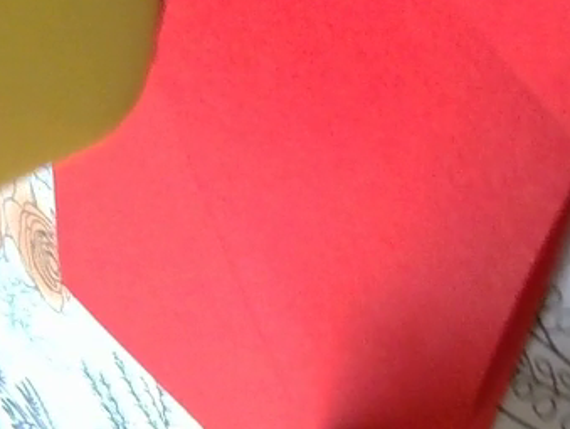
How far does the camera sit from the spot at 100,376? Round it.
Depth: 0.15 m.
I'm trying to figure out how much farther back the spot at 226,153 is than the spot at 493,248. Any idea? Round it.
Around 0.03 m deeper.
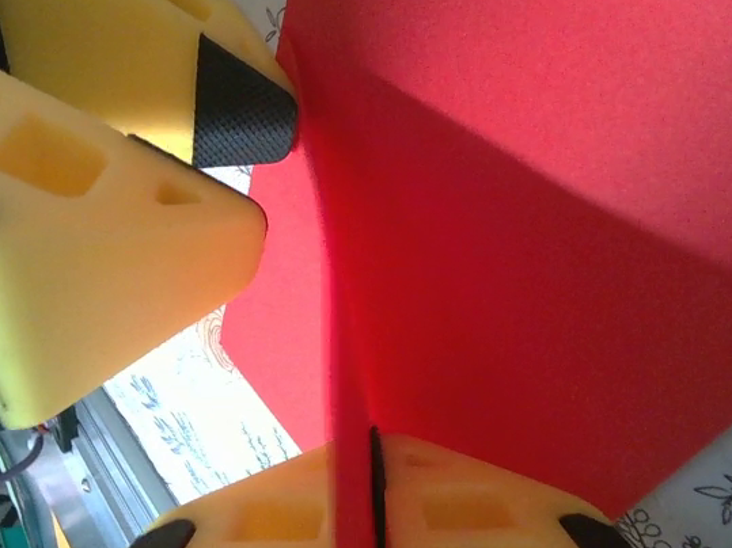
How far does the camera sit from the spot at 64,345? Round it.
Depth: 0.06 m.
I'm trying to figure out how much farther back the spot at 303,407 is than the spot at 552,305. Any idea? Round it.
Around 0.06 m deeper.
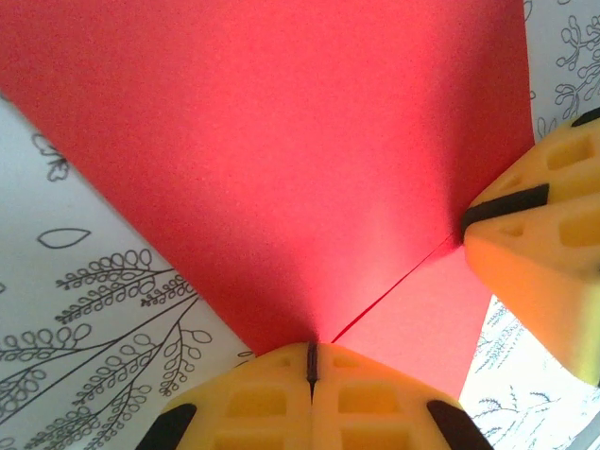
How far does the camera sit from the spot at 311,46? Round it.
Depth: 0.07 m.
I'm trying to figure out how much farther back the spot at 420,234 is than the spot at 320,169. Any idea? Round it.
Around 0.02 m deeper.
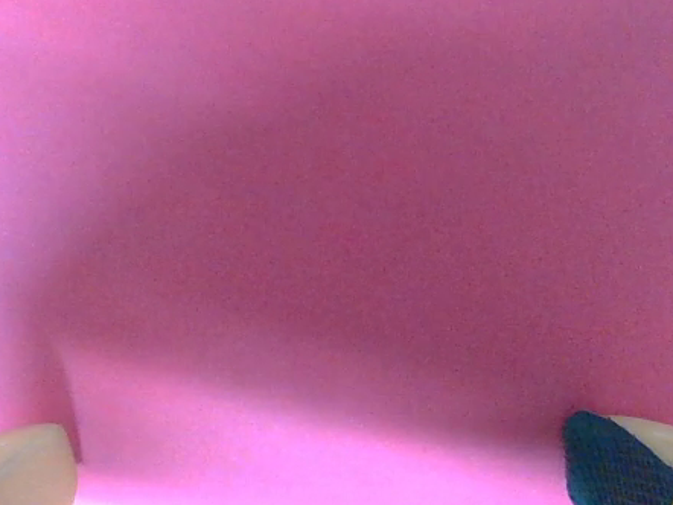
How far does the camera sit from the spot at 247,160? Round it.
Depth: 0.08 m.
